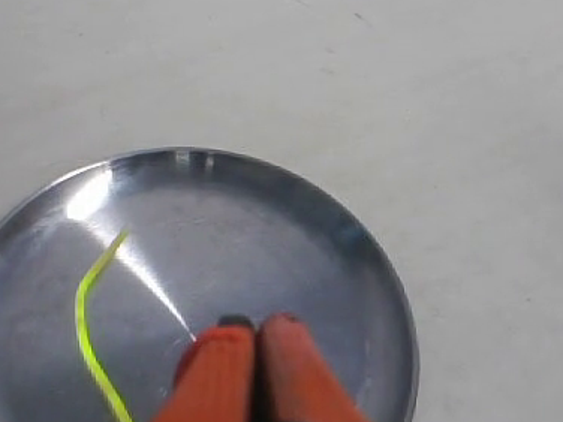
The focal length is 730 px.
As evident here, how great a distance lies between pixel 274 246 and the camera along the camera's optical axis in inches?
18.62

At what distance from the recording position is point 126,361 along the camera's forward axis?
0.409m

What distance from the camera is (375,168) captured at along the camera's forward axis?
21.13 inches

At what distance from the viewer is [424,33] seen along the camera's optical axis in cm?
64.7

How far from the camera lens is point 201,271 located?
0.453 meters

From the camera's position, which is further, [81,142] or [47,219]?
[81,142]

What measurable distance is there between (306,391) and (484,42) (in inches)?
24.08

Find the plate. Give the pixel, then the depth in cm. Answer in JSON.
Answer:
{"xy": [360, 297], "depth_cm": 45.2}

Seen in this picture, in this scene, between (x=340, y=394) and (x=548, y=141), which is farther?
(x=548, y=141)

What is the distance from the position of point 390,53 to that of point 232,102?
6.12 inches

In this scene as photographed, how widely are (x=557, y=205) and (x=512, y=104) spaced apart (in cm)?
10.5

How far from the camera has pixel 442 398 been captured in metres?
0.434

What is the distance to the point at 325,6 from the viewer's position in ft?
2.122

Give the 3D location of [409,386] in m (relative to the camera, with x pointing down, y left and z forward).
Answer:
(0.097, -0.071, 0.418)

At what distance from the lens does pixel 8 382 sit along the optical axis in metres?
0.388

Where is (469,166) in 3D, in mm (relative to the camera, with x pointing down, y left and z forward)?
(-33, -140, 555)

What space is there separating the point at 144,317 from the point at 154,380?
39mm

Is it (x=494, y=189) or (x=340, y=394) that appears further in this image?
(x=494, y=189)
